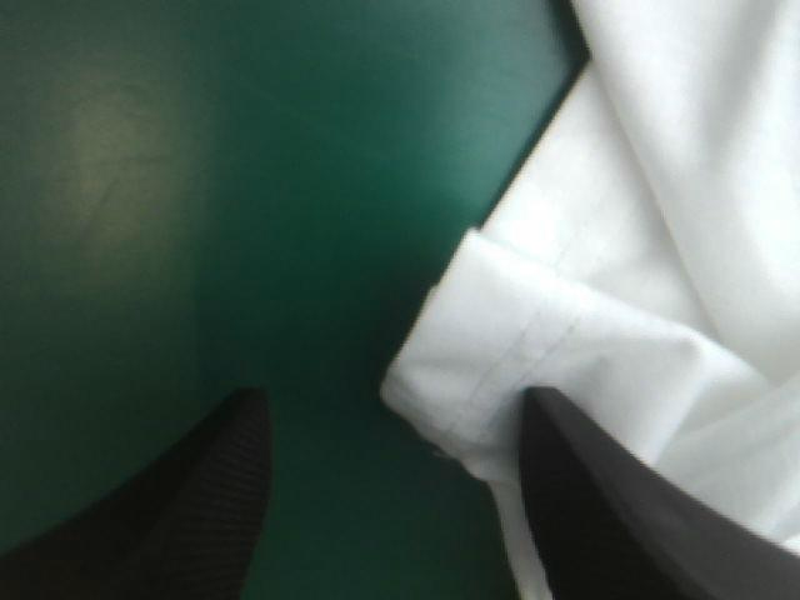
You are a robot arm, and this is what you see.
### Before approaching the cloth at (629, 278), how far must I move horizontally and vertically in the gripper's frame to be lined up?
Right by 47 mm; up by 25 mm.

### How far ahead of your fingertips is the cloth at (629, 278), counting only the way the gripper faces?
About 17 mm.

